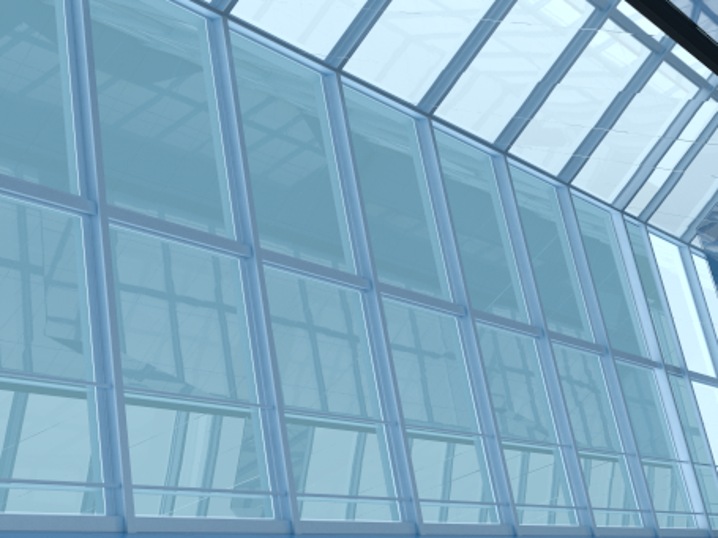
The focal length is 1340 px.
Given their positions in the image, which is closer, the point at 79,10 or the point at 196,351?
the point at 79,10

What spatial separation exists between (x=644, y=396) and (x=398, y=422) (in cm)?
2643

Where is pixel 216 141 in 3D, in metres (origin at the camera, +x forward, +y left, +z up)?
(46.50, 4.94, 4.42)

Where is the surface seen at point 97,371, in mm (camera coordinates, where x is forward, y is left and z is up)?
(9828, 1876, -708)

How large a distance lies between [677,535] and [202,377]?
27031 mm

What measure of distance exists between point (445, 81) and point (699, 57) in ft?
12.2

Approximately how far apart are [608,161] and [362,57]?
4255mm

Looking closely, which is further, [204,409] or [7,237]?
[7,237]

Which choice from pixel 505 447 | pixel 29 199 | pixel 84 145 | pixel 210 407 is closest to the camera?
pixel 29 199

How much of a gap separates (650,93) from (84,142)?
477 centimetres

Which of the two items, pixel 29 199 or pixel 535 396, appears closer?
pixel 29 199

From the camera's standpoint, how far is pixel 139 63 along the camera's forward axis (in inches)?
1945

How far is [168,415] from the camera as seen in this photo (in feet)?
146

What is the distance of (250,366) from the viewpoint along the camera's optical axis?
140 ft

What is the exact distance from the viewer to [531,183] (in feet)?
136

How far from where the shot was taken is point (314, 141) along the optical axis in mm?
44307

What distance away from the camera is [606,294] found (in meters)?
39.7

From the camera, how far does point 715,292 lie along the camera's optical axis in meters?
20.5

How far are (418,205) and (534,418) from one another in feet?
25.1

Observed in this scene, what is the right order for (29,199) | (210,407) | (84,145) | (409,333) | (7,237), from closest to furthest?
(29,199)
(84,145)
(409,333)
(210,407)
(7,237)

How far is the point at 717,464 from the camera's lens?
20.2 m

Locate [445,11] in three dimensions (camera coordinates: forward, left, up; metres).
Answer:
(10.17, -0.67, 1.96)

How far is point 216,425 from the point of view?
142 ft
